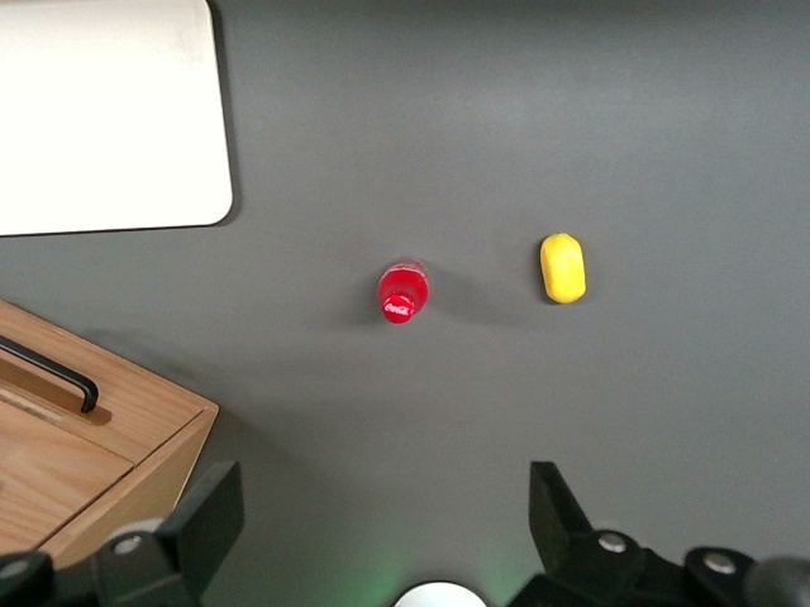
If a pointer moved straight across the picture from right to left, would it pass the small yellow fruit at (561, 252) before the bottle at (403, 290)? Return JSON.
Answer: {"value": "yes"}
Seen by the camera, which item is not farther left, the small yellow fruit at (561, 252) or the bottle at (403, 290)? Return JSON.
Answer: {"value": "the small yellow fruit"}
